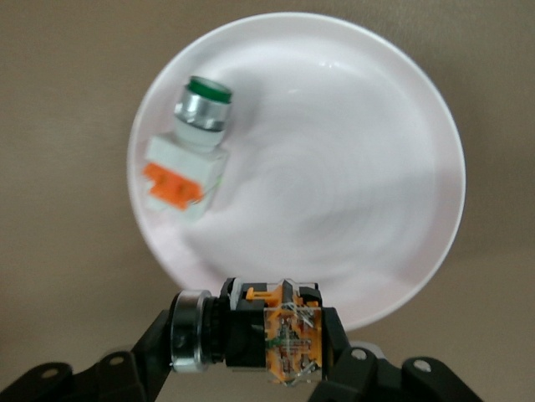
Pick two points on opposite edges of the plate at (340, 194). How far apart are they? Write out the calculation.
Physical span ≈ 17.8 cm
Opposite edges: (134, 121), (462, 204)
Span in pixels = √((462 − 134)² + (204 − 121)²) = 338 px
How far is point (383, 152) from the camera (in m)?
0.174
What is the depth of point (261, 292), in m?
0.146
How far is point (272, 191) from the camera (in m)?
0.197
